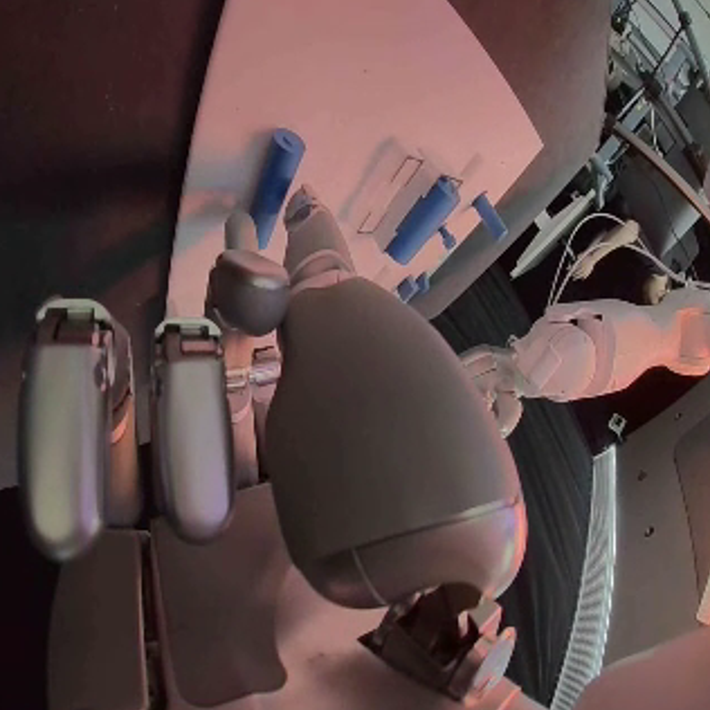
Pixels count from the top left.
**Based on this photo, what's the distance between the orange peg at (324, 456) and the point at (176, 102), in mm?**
not in this picture

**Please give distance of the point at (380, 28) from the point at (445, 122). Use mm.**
85 mm

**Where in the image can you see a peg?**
(277, 178)

